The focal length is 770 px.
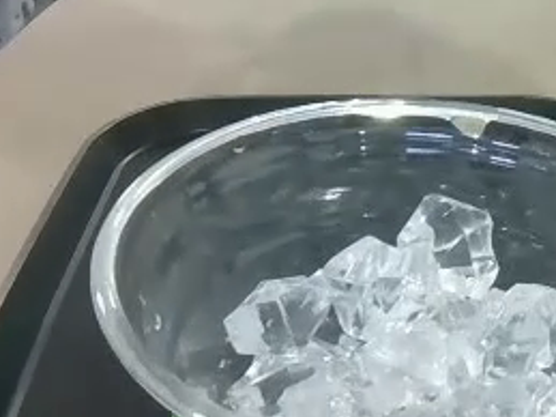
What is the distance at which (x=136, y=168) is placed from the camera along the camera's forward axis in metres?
0.358

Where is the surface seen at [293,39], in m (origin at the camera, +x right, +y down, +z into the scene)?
(0.008, -0.112, 0.512)

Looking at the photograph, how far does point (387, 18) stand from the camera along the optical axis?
1.799 feet

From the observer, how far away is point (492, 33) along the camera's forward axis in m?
0.515

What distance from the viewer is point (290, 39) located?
51.2cm

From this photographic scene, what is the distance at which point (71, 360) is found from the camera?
24.9 centimetres

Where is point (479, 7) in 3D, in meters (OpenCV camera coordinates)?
(0.154, -0.157, 0.574)

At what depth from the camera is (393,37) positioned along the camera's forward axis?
51.1 cm

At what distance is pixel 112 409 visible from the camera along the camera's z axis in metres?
0.231

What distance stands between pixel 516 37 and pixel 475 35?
2.9cm

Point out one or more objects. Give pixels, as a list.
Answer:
- cup (419, 334)

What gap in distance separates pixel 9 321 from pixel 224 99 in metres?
0.179

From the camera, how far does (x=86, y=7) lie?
590 millimetres
